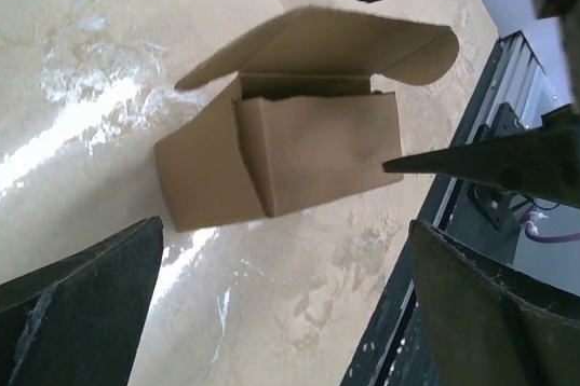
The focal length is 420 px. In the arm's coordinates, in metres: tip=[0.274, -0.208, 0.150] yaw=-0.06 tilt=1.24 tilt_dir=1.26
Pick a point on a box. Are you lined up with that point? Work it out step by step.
Box: at (298, 136)
Going straight down, the gripper lands at: (152, 256)
Error right in the image ~ 0.031 m
Error up in the image ~ 0.053 m
Image right, in the arm's axes = (cos(yaw), sin(yaw)) = (cos(-0.06), sin(-0.06)) = (0.998, -0.060)
Image up, in the arm's axes = (-sin(yaw), cos(yaw)) = (0.060, 0.998)
Move = error right * image right + error up * image up = 0.031 * (0.998, -0.060) + 0.053 * (0.060, 0.998) = (0.034, 0.051) m
Target = tip + move = (0.274, -0.208) + (0.034, 0.051) = (0.308, -0.157) m
Distance to move = sqrt(0.034**2 + 0.051**2) = 0.061 m
Lined up (within 0.02 m)? 0.061 >= 0.02, so no
